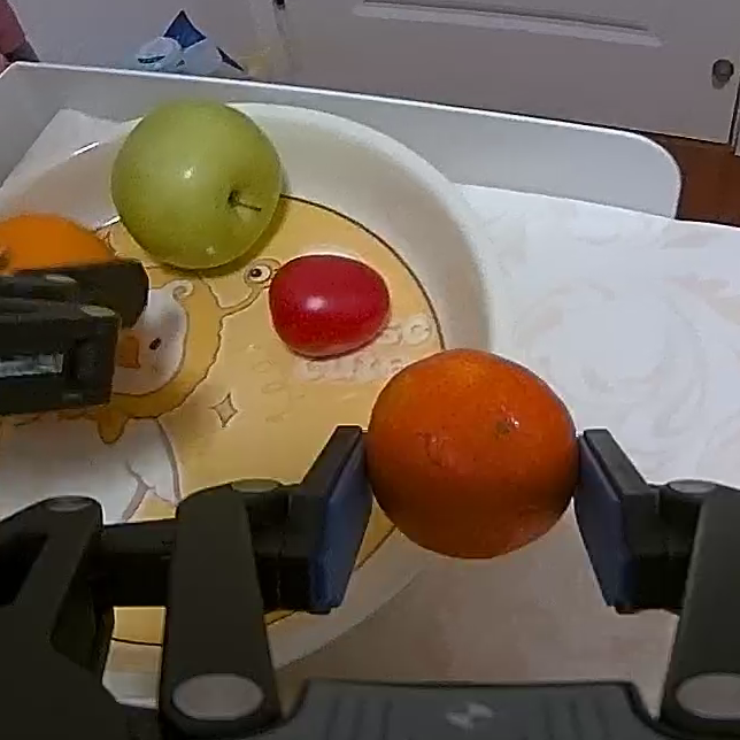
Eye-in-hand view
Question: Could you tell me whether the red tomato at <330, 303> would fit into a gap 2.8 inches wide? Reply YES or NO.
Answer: YES

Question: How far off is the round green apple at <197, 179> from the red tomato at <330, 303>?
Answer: 2 inches

